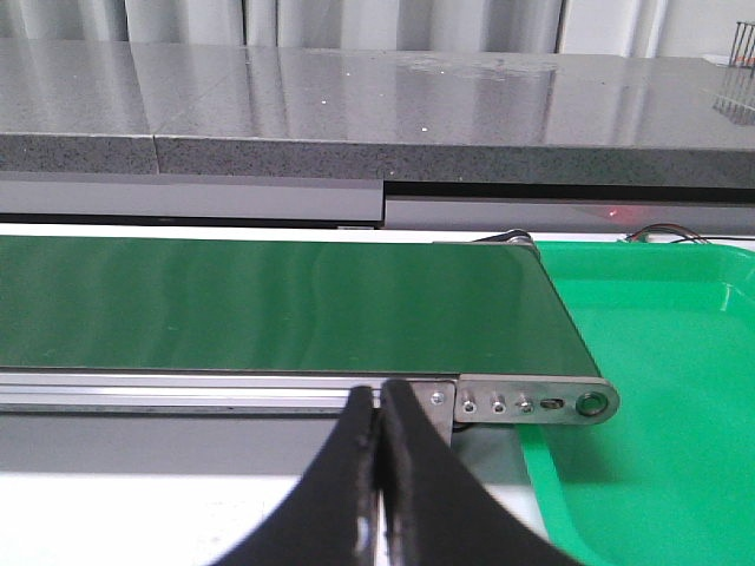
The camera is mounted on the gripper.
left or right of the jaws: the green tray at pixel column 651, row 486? Relative to the end effector, the green tray at pixel column 651, row 486 falls on the right.
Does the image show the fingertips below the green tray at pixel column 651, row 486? No.
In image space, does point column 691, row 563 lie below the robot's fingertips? Yes.
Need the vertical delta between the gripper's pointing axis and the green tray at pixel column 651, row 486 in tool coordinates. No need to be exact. Looking through the wrist camera, the vertical separation between the gripper's forward line and the green tray at pixel column 651, row 486 is 15 centimeters down.
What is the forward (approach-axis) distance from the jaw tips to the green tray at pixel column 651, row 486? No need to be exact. Projected onto the approach axis, the distance from the fingertips to the green tray at pixel column 651, row 486 comes to 16 centimeters.
